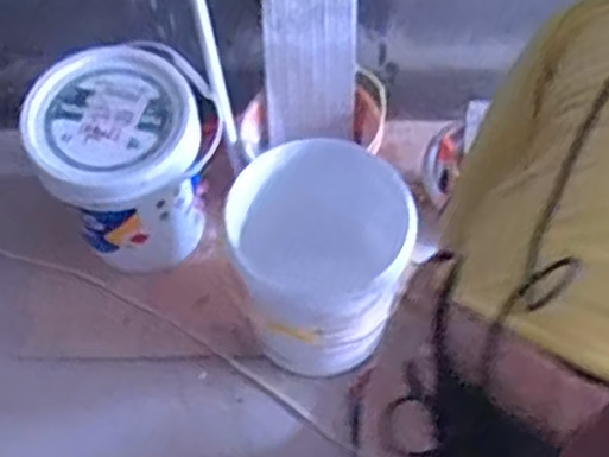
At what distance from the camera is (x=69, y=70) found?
5.012 feet

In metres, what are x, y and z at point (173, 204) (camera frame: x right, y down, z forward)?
(-0.238, -0.039, 1.516)

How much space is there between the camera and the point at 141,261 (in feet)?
5.398

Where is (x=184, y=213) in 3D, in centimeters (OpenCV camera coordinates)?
(-22.5, -2.5, 156.6)

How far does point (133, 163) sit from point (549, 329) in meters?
0.988

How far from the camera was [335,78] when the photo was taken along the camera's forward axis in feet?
5.481

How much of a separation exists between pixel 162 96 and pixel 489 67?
681 mm

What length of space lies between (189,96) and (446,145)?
1.652 feet

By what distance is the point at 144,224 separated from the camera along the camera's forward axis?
152.2cm

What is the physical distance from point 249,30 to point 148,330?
24.06 inches

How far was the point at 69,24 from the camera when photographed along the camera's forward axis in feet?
5.471

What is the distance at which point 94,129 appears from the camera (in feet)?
4.858

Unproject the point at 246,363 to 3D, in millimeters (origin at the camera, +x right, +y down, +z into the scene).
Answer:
(-111, 263, 1562)

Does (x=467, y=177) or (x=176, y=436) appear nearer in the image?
(x=467, y=177)

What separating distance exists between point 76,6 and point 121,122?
0.310m

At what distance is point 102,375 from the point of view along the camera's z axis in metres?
1.594

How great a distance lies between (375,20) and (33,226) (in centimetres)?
81.6

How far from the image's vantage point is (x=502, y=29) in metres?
1.627

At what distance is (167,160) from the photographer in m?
1.490
